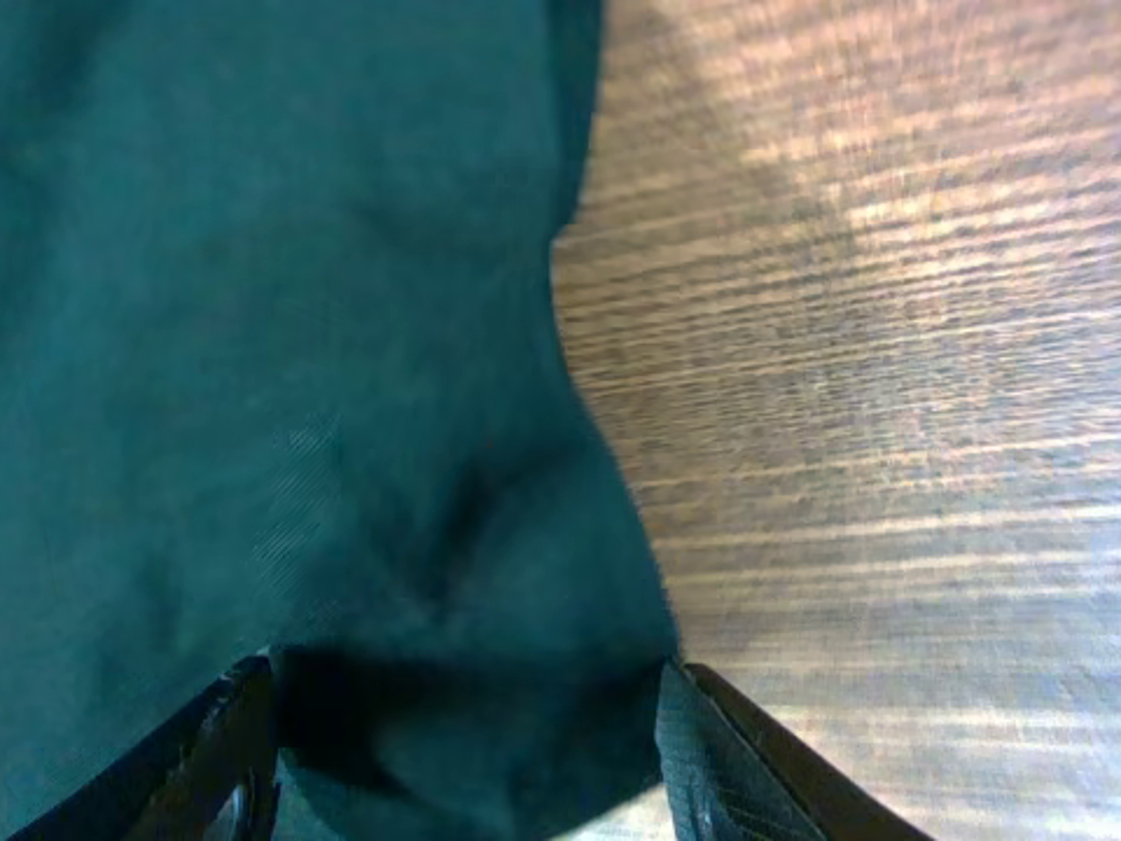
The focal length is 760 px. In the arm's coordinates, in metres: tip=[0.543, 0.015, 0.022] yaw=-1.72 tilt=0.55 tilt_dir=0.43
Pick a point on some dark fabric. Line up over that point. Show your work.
Dark fabric: pixel (169, 428)
Going straight down, the gripper lands at: (538, 641)
Offset right in the image: about -0.074 m
Offset up in the image: about 0.033 m
Image right, in the arm's axes = (cos(yaw), sin(yaw)) = (cos(-1.72), sin(-1.72)) = (-0.149, -0.989)
Image up, in the arm's axes = (-sin(yaw), cos(yaw)) = (0.989, -0.149)
Move = offset right * image right + offset up * image up = -0.074 * (-0.149, -0.989) + 0.033 * (0.989, -0.149) = (0.044, 0.068) m
New position = tip + move = (0.543, 0.015) + (0.044, 0.068) = (0.587, 0.083) m
Length of the move = sqrt(0.044^2 + 0.068^2) = 0.081 m
Lined up already (within 0.02 m)? 0.081 >= 0.02, so no
